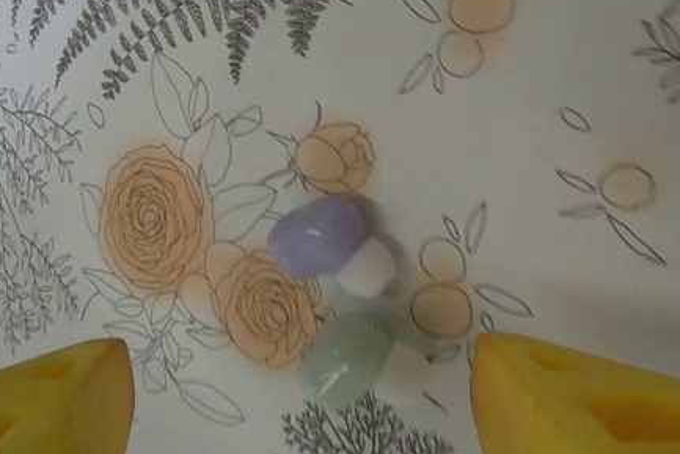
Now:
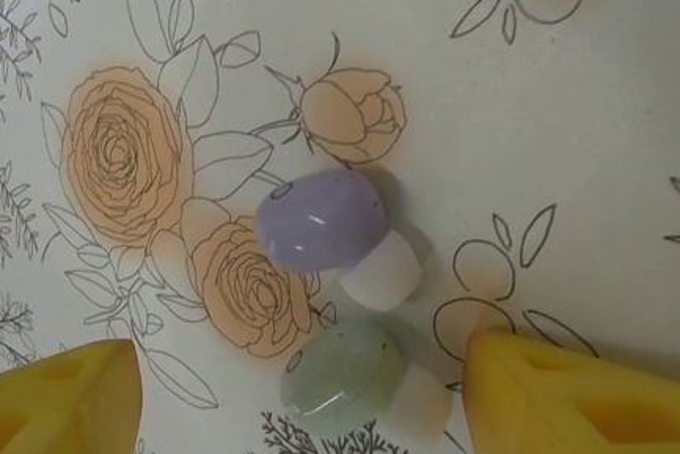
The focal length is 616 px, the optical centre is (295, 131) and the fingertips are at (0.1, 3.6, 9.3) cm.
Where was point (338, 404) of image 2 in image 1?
[339, 380]
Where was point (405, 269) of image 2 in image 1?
[384, 264]
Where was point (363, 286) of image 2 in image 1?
[352, 280]
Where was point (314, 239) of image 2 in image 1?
[313, 247]
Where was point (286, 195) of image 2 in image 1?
[289, 218]
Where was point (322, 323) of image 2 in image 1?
[325, 325]
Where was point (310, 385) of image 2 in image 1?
[316, 372]
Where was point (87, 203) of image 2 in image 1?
[123, 262]
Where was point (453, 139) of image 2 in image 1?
[409, 165]
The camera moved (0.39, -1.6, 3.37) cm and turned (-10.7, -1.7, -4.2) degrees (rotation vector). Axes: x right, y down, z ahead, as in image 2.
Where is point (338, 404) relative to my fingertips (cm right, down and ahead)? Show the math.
Match in image 1: (339, 380)
Lens distortion: small
Corrected for the turn = (339, 380) rotated by (10.7, 1.7, 4.2) degrees = (341, 258)
Shift in y = 258 − 404 = -146 px
Pixels from centre = 258 − 131 = 127 px
Depth = (focal length × move down − pixels from centre × move ahead) ÷ shift = (616 × (-1.6) − 127 × 3.37) ÷ (-146) = (-985.6 − 427.99) ÷ (-146) = -1413.59 ÷ (-146) = 9.7 cm
Right of the camera = (x − centre x) × depth ÷ focal length = (338 − 295) × 9.7 ÷ 616 = 0.7 cm
Down from the camera = (y − centre y) × depth ÷ focal length = (404 − 131) × 9.7 ÷ 616 = 4.3 cm
From the fingertips = (right, down, depth) − fingertips = (0.7, 4.3, 9.7) − (0.1, 3.6, 9.3) = (0.6, 0.7, 0.4) cm
Is that point where the fingertips would close? yes
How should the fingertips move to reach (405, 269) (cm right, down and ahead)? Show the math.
Match in image 1: (384, 264)
Lens distortion: small
Corrected for the turn = (384, 264) rotated by (10.7, 1.7, 4.2) degrees = (395, 154)
Shift in y = 154 − 269 = -115 px
Pixels from centre = 154 − 131 = 23 px
Depth = (focal length × move down − pixels from centre × move ahead) ÷ shift = (616 × (-1.6) − 23 × 3.37) ÷ (-115) = (-985.6 − 77.51) ÷ (-115) = -1063.11 ÷ (-115) = 9.2 cm
Right of the camera = (x − centre x) × depth ÷ focal length = (405 − 295) × 9.2 ÷ 616 = 1.6 cm
Down from the camera = (y − centre y) × depth ÷ focal length = (269 − 131) × 9.2 ÷ 616 = 2.1 cm
From the fingertips = (right, down, depth) − fingertips = (1.6, 2.1, 9.2) − (0.1, 3.6, 9.3) = (1.5, -1.5, -0.1) cm
Is that point where the fingertips would close? maybe
